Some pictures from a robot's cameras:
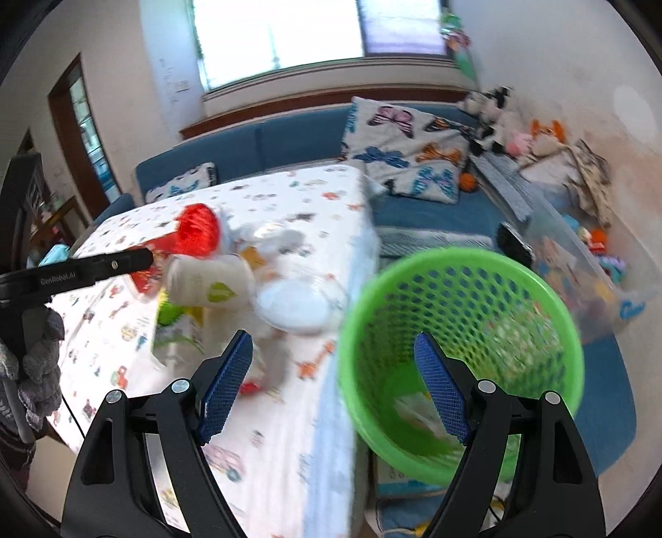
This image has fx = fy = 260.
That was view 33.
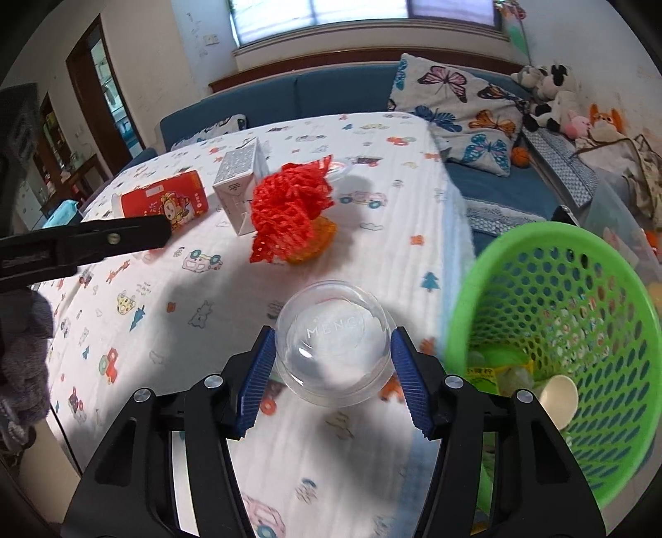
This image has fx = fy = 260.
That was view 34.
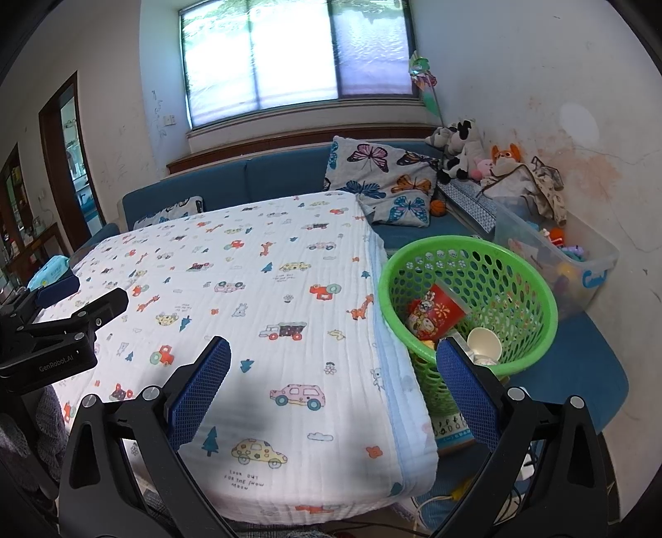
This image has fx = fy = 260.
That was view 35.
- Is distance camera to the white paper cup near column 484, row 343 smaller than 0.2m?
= No
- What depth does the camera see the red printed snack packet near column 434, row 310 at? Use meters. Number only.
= 0.370
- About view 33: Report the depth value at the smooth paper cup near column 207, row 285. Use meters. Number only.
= 0.233
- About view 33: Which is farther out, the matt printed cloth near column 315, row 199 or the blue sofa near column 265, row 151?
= blue sofa
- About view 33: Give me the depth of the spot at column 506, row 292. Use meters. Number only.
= 0.280
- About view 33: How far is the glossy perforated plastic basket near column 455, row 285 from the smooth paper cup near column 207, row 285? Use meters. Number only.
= 0.300
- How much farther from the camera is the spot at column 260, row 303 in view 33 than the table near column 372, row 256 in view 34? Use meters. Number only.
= 0.058
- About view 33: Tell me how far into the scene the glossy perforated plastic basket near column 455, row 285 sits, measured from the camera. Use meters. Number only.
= 0.314
